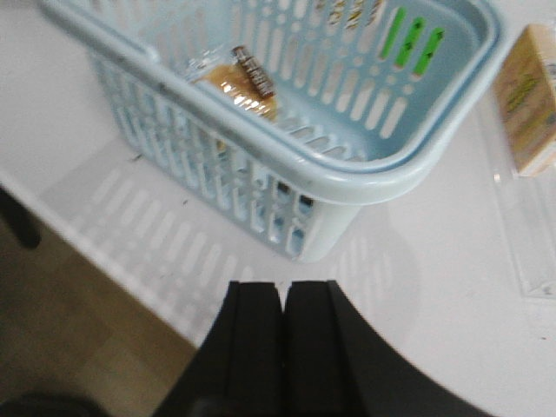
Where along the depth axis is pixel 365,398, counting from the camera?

66 mm

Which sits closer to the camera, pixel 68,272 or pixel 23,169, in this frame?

Pixel 23,169

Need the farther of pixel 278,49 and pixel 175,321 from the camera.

Pixel 278,49

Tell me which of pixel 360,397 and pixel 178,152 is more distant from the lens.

Pixel 178,152

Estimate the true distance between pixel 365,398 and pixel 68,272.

1350 mm

